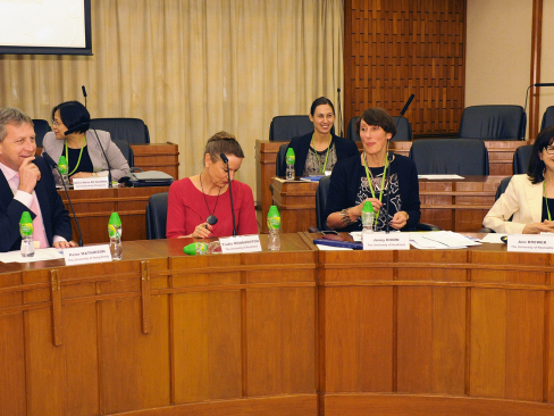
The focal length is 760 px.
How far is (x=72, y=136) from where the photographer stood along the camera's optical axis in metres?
4.92

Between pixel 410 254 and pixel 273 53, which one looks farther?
pixel 273 53

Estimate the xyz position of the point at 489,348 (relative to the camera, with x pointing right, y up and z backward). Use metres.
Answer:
(0.81, -0.53, -2.88)

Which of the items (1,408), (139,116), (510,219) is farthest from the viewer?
(139,116)

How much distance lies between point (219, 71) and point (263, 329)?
19.7 ft

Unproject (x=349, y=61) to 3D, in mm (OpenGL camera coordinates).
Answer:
(850, 1720, -8923)

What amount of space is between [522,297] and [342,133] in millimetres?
6425

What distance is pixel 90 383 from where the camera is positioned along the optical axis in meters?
2.69

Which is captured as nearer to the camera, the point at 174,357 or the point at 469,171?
the point at 174,357

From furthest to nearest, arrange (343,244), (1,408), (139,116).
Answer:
(139,116) > (343,244) > (1,408)

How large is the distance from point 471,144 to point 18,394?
3.67m

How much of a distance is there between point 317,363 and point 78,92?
579 cm

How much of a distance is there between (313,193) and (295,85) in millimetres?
4231

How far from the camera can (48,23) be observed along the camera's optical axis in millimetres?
6210

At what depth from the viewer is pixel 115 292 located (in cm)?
272

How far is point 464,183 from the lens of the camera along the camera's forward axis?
4.67 metres

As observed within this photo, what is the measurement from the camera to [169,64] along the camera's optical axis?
8291 millimetres

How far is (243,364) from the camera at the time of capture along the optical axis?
2891 mm

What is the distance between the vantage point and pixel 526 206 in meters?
3.61

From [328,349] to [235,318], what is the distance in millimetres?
382

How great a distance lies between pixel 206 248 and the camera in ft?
9.42

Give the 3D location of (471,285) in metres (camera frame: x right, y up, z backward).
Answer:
(0.74, -0.30, -2.88)

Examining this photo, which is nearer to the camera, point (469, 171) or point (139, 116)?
point (469, 171)
